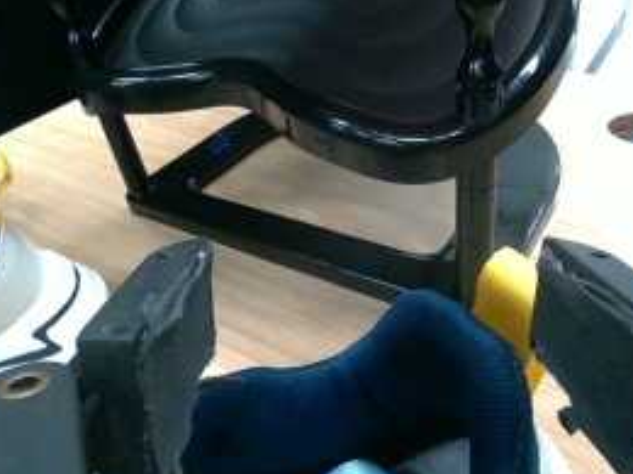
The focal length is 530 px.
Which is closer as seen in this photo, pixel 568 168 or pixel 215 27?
pixel 215 27

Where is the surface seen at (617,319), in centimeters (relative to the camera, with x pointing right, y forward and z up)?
(4.2, 7.2, -1.1)

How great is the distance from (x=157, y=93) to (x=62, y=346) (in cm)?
13.6

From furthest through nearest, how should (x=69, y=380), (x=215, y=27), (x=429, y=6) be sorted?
(x=215, y=27) > (x=429, y=6) > (x=69, y=380)

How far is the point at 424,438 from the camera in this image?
0.162 m

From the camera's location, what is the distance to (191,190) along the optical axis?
1.220ft

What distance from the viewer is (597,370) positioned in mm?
78

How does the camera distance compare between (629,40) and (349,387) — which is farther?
(629,40)

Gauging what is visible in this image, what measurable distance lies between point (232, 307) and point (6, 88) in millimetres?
1108

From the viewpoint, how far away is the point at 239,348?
0.871ft

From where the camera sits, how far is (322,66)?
24.4 cm

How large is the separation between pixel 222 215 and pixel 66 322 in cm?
11.7

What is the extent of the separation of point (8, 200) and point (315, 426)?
1.261 ft

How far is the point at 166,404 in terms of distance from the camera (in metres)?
0.076

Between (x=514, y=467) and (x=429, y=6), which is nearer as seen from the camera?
(x=514, y=467)

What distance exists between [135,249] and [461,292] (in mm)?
214

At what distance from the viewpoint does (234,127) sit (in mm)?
441

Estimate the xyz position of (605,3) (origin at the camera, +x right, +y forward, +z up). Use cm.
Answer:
(98.0, 177.3, 79.4)

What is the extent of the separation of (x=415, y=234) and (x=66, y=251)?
231mm

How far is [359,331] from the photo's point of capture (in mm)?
261

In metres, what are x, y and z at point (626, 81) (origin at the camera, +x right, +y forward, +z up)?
(0.252, 0.422, 0.126)

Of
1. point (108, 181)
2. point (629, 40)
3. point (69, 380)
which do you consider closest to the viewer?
point (69, 380)

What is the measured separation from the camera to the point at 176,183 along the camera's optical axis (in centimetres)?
38.3
